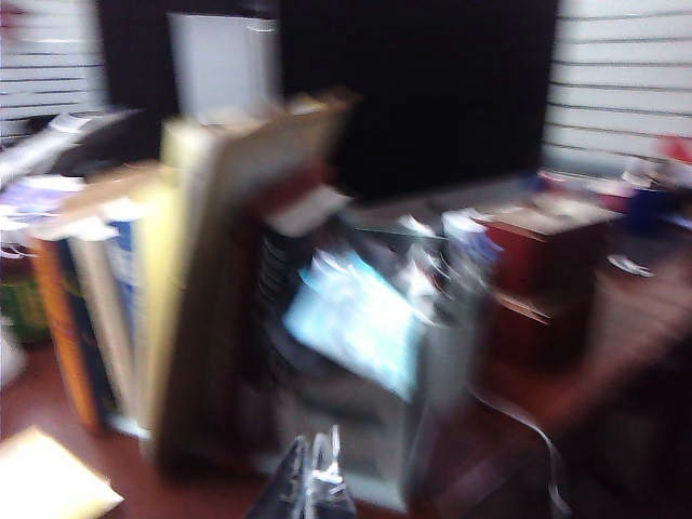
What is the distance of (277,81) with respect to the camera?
0.68 metres

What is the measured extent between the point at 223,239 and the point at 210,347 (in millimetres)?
115

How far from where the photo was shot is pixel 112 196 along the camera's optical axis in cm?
50.6

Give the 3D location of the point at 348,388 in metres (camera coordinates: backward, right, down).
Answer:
(-0.407, -0.003, 0.108)

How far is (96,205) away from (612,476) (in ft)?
4.75

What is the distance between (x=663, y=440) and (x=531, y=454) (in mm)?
1030

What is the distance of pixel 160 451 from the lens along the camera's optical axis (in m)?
0.45

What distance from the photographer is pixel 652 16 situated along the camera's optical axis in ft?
3.99

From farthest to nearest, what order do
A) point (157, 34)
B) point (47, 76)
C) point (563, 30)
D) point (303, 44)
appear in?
point (47, 76), point (157, 34), point (563, 30), point (303, 44)

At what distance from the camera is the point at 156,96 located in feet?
3.83

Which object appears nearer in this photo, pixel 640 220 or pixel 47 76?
pixel 640 220

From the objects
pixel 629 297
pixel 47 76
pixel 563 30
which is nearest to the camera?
pixel 629 297

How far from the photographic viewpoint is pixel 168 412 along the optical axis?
43.0cm

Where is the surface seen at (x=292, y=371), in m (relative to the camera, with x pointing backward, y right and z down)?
(-0.387, -0.047, 0.089)

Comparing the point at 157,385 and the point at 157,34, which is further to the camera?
the point at 157,34

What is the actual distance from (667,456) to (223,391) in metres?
1.34

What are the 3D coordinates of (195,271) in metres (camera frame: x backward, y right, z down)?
(-0.371, -0.118, 0.011)

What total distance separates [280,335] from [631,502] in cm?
136.6

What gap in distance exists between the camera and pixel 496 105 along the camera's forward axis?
922 mm

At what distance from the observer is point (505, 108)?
93.7 cm

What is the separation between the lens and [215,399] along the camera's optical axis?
0.48m

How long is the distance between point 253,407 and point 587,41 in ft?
4.46

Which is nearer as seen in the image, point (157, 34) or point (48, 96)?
point (157, 34)
